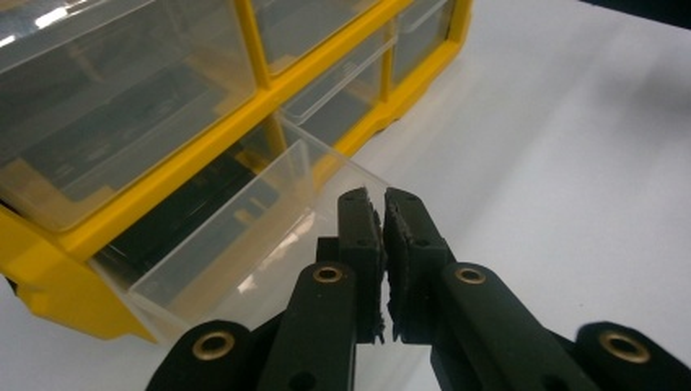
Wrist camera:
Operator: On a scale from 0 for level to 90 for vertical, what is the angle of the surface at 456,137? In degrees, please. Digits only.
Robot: 0
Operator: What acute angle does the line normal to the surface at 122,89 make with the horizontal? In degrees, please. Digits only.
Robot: 2
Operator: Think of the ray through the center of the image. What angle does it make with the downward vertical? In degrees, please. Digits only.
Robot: 34
